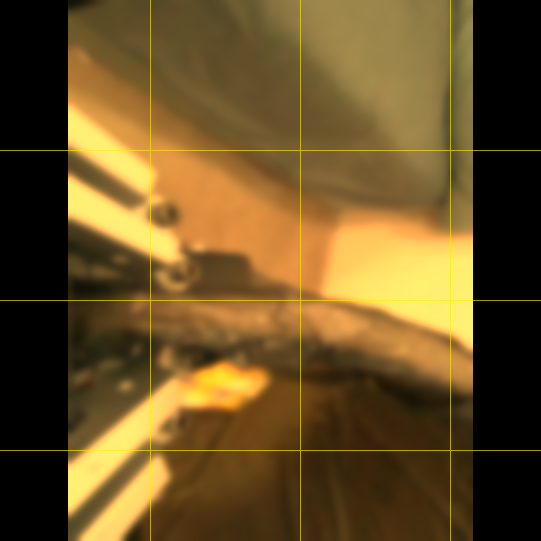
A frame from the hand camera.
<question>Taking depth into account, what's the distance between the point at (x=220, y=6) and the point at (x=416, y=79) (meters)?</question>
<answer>Around 0.335 meters.</answer>
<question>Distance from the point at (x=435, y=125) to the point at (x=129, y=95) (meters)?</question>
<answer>Around 0.456 meters.</answer>
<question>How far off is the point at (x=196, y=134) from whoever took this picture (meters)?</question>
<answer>Around 0.624 meters.</answer>
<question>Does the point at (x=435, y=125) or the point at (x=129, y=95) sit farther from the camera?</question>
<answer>The point at (x=435, y=125).</answer>
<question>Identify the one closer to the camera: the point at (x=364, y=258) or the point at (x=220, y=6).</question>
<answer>The point at (x=220, y=6).</answer>
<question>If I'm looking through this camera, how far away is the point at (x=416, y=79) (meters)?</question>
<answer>Around 0.541 meters.</answer>
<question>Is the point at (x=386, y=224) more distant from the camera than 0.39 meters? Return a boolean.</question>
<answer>True</answer>
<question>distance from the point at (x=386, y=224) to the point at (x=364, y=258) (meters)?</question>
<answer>Around 0.113 meters.</answer>
